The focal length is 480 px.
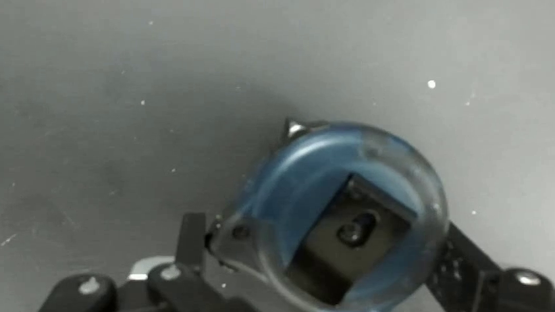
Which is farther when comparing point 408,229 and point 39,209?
point 39,209

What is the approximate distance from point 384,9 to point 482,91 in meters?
0.050

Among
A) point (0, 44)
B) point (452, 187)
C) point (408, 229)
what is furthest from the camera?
point (452, 187)

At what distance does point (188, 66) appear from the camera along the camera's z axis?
0.612 feet

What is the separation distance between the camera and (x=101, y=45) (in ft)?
0.599

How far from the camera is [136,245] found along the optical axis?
19.5 cm

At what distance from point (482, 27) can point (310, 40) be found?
65mm

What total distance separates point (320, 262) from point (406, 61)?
0.305 feet

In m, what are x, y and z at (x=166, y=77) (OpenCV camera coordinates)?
(-0.043, -0.031, 0.186)

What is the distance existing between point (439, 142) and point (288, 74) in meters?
0.066

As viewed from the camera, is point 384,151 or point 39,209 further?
point 39,209

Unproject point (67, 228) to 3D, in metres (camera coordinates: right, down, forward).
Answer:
(-0.087, 0.030, 0.191)

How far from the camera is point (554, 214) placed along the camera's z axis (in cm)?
20.7

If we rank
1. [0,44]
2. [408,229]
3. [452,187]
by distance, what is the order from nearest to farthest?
[408,229] → [0,44] → [452,187]

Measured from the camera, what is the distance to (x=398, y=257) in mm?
143

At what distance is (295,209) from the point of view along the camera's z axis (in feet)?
0.456

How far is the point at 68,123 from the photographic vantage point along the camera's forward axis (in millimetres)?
185

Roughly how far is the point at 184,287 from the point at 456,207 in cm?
13.3

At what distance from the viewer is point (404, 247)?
142 millimetres

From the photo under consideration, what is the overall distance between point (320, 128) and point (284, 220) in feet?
0.094

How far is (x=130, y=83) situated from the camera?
0.608 feet

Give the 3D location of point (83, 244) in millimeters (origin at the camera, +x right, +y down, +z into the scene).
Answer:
(-81, 37, 193)

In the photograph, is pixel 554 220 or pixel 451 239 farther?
pixel 554 220
